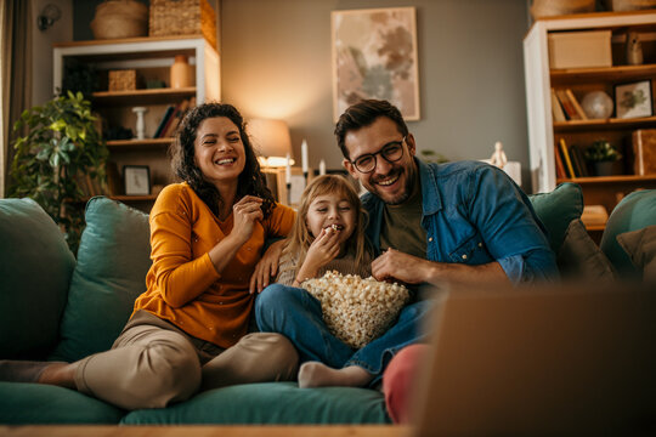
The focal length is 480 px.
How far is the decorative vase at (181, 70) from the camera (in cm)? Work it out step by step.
Edge pixels: (181, 54), (181, 88)
Physical span ≈ 27.4 cm
Span in the image = 88 - 54 = 34 px
Depth = focal length * physical span / span in the image = 480 * 27.4 / 34 = 386.8 cm
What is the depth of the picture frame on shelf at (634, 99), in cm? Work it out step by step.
Edge pixels: (634, 82), (634, 118)
Physical span ≈ 27.0 cm
Span in the image = 118 - 82 = 36 px
Depth = focal length * physical span / span in the image = 480 * 27.0 / 36 = 360.0 cm
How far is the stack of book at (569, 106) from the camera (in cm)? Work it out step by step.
Edge pixels: (552, 90), (587, 118)
Physical span ≈ 34.2 cm
Span in the image = sqrt((587 - 552)^2 + (118 - 90)^2) = 45 px
Depth = focal length * physical span / span in the image = 480 * 34.2 / 45 = 364.8 cm
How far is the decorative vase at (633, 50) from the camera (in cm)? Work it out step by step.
Edge pixels: (634, 32), (634, 65)
Physical span ≈ 24.5 cm
Span in the image = 65 - 32 = 33 px
Depth = focal length * physical span / span in the image = 480 * 24.5 / 33 = 356.4 cm
